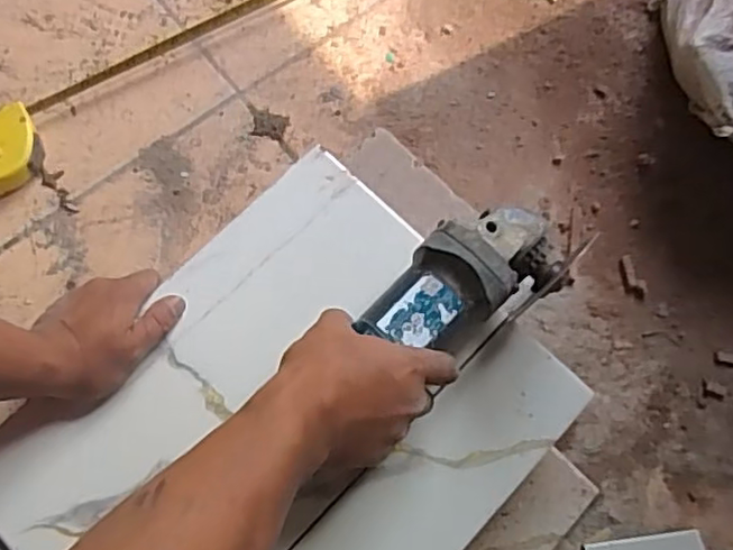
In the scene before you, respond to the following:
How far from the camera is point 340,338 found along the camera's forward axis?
47.8 centimetres

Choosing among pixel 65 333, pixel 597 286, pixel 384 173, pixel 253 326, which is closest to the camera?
pixel 65 333

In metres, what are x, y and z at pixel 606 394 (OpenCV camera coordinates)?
(0.215, 0.108, 0.669)

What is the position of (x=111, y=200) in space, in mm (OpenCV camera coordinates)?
(-248, -73, 669)

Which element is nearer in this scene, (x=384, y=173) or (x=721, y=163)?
(x=384, y=173)

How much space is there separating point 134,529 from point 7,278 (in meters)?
0.41

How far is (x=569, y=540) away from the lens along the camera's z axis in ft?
2.07

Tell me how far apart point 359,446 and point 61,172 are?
0.42 metres

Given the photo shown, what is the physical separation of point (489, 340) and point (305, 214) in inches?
7.22

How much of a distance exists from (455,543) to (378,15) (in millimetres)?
543

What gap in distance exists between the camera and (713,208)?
29.04 inches

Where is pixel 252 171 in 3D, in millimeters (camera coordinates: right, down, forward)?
(-115, -103, 699)

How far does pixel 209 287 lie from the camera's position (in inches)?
22.41

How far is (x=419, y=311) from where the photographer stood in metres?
0.52

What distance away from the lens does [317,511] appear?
1.726 ft

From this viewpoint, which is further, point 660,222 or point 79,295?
point 660,222

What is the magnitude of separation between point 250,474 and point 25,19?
59.2 cm

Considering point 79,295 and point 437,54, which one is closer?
point 79,295

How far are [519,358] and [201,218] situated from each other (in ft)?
1.05

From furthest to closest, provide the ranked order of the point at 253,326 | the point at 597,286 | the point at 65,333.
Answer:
1. the point at 597,286
2. the point at 253,326
3. the point at 65,333

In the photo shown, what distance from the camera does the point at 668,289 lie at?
712 mm

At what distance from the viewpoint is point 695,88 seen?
704 mm

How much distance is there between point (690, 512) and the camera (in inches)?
25.75
